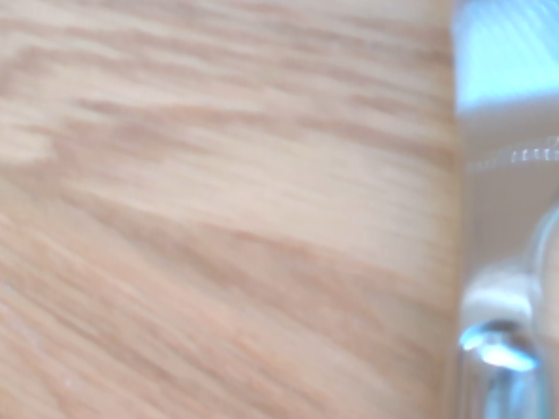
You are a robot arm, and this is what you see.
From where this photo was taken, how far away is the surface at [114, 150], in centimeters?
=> 14.2cm
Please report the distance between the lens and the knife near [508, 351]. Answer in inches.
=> 5.5in
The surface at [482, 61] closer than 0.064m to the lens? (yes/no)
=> no
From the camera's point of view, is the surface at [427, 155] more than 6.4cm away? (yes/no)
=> yes
